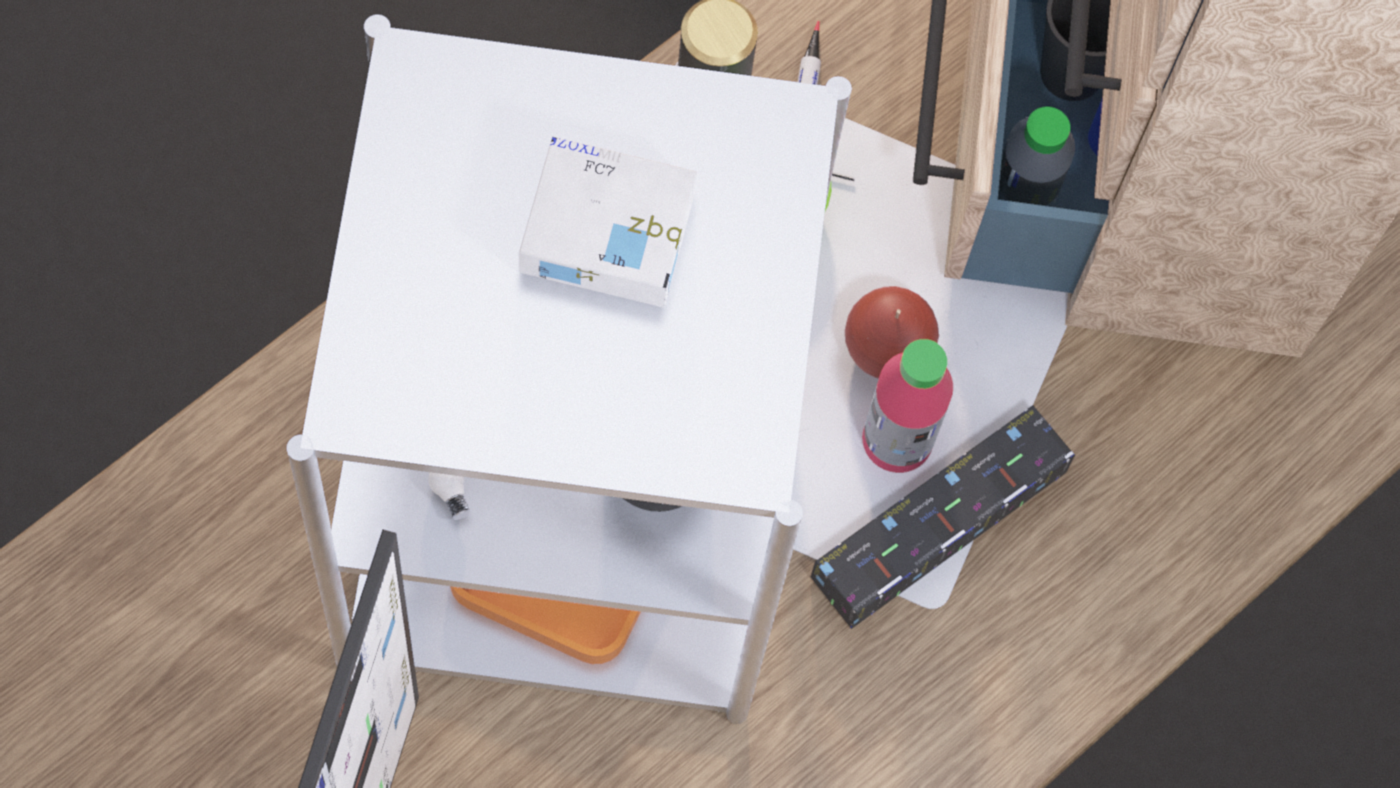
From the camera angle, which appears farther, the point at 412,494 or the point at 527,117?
the point at 412,494

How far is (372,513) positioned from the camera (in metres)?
1.789

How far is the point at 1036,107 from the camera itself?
2.144 metres

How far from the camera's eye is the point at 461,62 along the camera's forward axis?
167.0cm

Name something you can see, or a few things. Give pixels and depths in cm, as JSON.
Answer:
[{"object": "bottle", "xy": [1036, 158], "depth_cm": 203.9}, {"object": "box", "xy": [941, 516], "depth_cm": 200.2}]

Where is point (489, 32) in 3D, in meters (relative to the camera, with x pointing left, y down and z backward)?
(0.232, -0.398, -3.222)

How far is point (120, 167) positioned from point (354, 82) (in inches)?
10.57

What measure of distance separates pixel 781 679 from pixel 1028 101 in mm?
474

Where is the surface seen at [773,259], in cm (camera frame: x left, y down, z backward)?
(-4.1, -7.5, -163.7)

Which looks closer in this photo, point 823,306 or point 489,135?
point 489,135

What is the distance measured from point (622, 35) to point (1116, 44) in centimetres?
135.2

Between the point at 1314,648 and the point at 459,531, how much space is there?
1470 mm

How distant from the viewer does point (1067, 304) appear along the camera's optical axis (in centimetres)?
210.3

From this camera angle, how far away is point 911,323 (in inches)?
79.86

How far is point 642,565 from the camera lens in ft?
5.862

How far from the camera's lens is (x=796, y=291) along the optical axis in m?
1.631

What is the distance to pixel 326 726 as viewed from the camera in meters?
1.529

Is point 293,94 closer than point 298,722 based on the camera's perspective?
No
